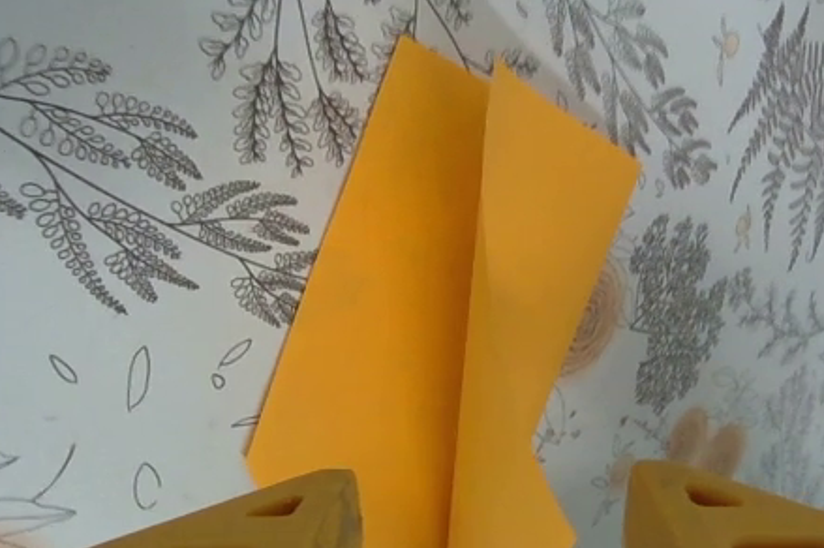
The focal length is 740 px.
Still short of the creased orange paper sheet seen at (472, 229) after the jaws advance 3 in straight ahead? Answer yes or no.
Yes.
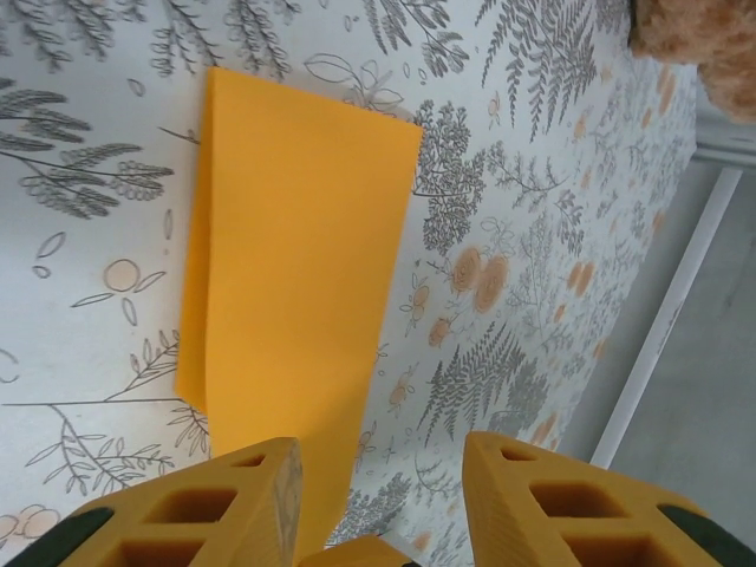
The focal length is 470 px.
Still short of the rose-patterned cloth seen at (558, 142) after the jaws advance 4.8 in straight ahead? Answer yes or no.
Yes.
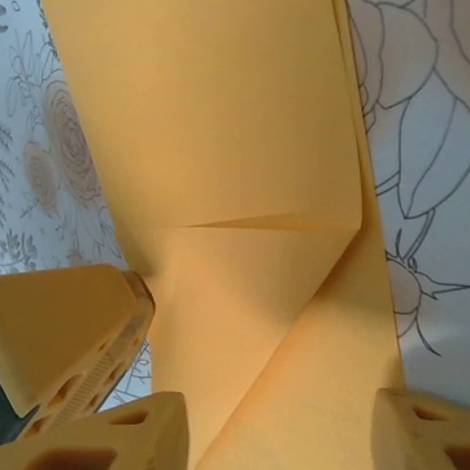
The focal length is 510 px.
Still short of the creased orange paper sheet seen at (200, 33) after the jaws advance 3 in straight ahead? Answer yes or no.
No.
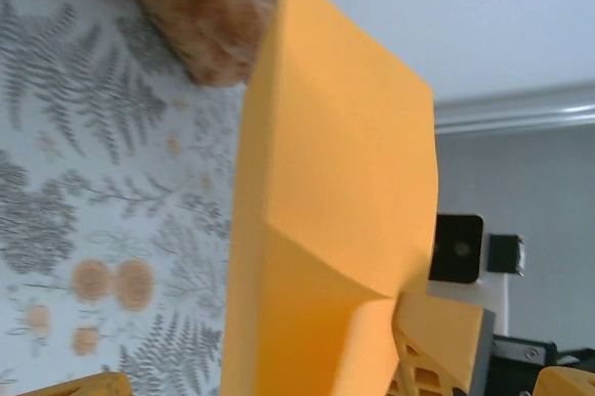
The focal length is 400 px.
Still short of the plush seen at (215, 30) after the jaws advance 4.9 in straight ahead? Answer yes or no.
Yes.
